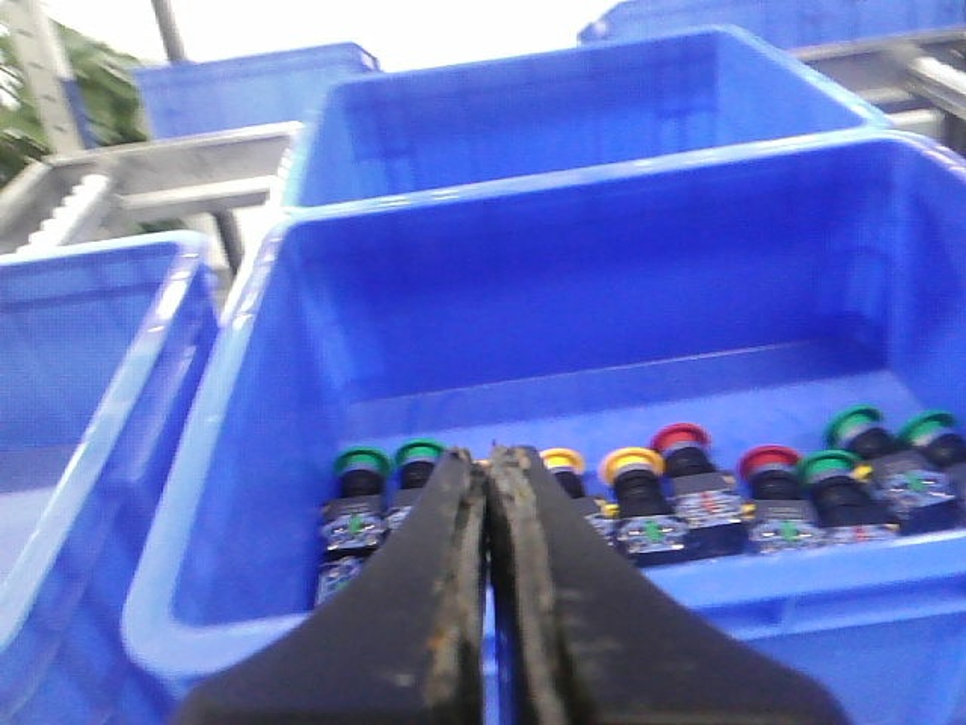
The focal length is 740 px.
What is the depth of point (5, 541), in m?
0.478
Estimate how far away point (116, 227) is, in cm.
105.4
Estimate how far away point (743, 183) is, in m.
0.489
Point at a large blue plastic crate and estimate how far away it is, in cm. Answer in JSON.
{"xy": [702, 89], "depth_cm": 75.0}
